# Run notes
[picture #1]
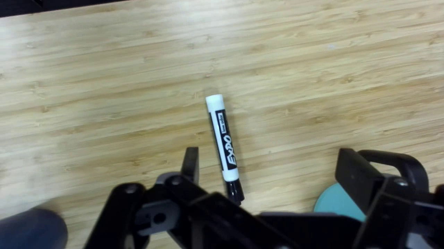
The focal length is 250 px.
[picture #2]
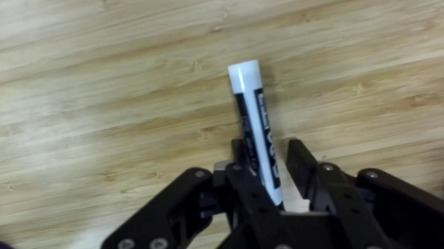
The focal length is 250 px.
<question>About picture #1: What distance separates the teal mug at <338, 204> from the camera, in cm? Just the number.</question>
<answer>26.7</answer>
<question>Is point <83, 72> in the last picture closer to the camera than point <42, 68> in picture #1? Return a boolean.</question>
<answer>True</answer>
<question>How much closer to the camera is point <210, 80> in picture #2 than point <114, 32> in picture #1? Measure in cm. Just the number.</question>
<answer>10.5</answer>
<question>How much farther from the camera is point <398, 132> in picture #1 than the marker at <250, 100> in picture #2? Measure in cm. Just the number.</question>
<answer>15.8</answer>
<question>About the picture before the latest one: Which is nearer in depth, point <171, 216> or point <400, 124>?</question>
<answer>point <171, 216></answer>
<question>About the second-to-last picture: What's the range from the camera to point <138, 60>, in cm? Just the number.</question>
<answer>27.5</answer>
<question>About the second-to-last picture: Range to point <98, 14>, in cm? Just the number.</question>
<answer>26.9</answer>
